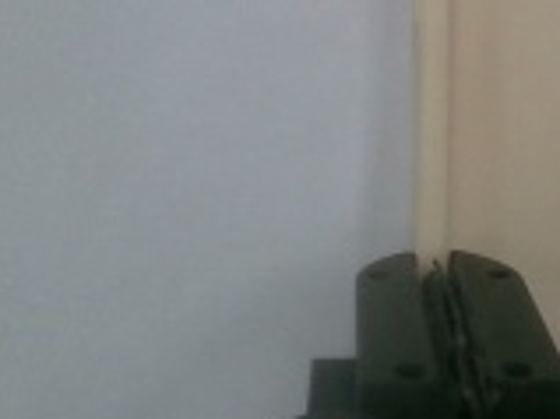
Looking at this photo, what's the depth of the point at (417, 75)? Give it in cm. Roughly is fine.
About 12 centimeters.
Of the point at (33, 29) and the point at (554, 332), which lies nearer to the camera?
The point at (554, 332).
Tell me the distance from the viewpoint to the point at (456, 103). Give it in cm. Roughly is fine.
About 12 centimeters.
Please report the distance between the lens and the point at (392, 107). Give it in cm. Roughly is fine.
About 12 centimeters.
